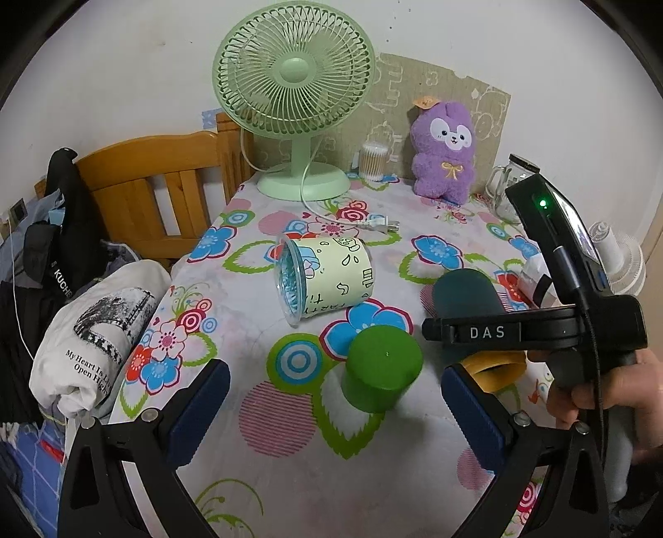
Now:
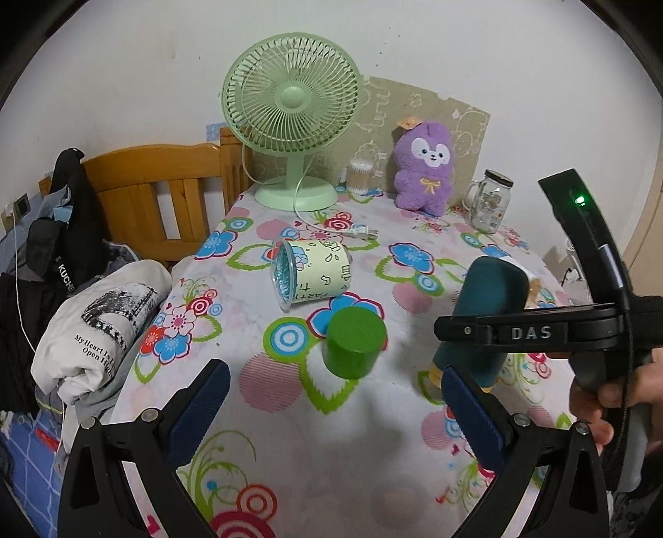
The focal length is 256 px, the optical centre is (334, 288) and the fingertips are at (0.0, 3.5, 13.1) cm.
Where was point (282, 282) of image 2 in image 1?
[289, 288]
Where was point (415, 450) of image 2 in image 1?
[450, 492]
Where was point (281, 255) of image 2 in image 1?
[287, 255]
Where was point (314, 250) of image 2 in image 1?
[327, 251]
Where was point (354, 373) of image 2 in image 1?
[380, 404]
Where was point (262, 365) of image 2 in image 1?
[267, 398]
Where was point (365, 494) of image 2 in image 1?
out of view
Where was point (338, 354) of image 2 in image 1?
[359, 383]
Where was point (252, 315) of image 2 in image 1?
[253, 332]
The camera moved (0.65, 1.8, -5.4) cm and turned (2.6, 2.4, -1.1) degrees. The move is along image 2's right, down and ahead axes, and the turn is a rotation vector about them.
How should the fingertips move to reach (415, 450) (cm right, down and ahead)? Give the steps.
In image 1: (450, 492)
Lens distortion: too large to triangulate
Estimated depth ≈ 17.4 cm
Right of the camera ≈ 6.8 cm
Down from the camera ≈ 13.4 cm
Offset = (right, down, depth) - fingertips = (6.8, 13.4, 17.4) - (0.0, 3.5, 13.1) = (6.8, 9.9, 4.3) cm
Between the fingers? no
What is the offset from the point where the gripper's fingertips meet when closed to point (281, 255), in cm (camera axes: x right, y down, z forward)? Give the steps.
In image 1: (287, 255)
Lens distortion: too large to triangulate
Estimated depth ≈ 27.4 cm
Right of the camera ≈ -5.7 cm
Down from the camera ≈ -3.7 cm
Offset = (right, down, depth) - fingertips = (-5.7, -3.7, 27.4) - (0.0, 3.5, 13.1) = (-5.7, -7.2, 14.3) cm
Between the fingers? no
